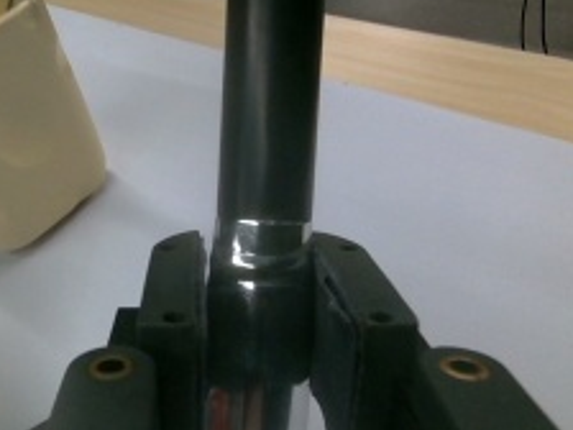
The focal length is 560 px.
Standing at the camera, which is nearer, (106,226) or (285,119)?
(285,119)

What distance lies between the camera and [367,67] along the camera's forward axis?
0.391m

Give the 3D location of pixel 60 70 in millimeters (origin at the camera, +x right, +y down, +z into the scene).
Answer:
(-103, -66, 244)

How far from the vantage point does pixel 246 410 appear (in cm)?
7.7

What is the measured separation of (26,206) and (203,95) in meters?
0.139

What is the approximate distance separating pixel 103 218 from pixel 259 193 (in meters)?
0.226

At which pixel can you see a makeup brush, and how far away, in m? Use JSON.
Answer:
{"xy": [272, 93], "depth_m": 0.076}

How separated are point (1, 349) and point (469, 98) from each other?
0.971ft

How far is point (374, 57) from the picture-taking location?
0.398m

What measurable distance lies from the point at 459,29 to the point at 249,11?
1.539 meters

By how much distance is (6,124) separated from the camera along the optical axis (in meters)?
0.229

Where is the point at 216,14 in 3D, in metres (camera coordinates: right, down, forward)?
(-0.060, -0.166, 0.467)

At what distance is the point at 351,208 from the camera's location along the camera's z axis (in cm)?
27.3

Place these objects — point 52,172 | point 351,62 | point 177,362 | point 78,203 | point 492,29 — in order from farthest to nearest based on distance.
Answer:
1. point 492,29
2. point 351,62
3. point 78,203
4. point 52,172
5. point 177,362

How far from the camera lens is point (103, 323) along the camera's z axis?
23.7 centimetres

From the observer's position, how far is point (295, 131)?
0.077 metres

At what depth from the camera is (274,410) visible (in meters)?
0.078

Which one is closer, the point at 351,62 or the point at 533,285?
the point at 533,285
